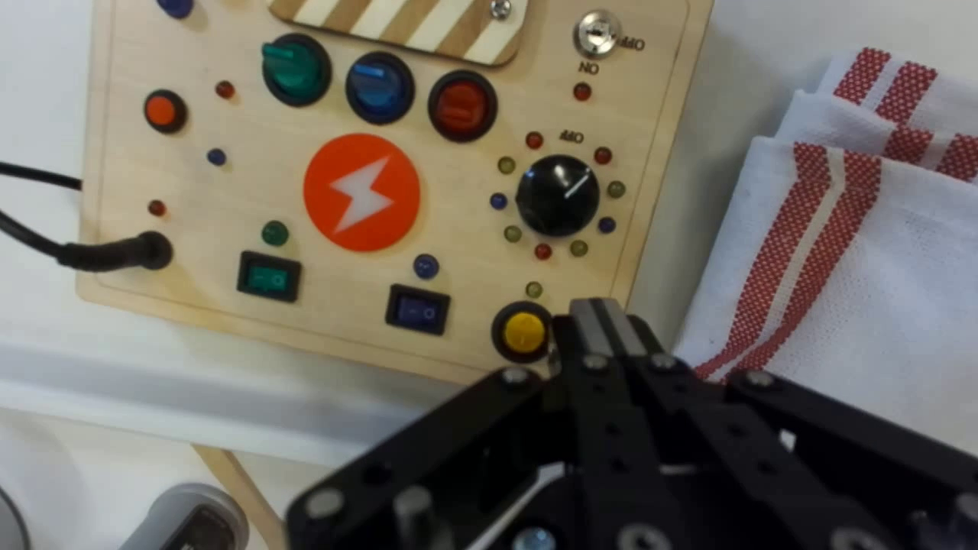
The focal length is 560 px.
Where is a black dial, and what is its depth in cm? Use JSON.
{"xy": [559, 195], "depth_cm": 17.7}
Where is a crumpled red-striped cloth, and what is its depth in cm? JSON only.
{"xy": [855, 253], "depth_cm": 17.1}
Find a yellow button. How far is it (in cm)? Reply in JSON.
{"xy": [525, 333], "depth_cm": 19.5}
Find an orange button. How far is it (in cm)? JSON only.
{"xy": [161, 110], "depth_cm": 18.6}
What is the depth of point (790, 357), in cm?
17.0
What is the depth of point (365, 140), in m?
0.185
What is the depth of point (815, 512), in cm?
7.7
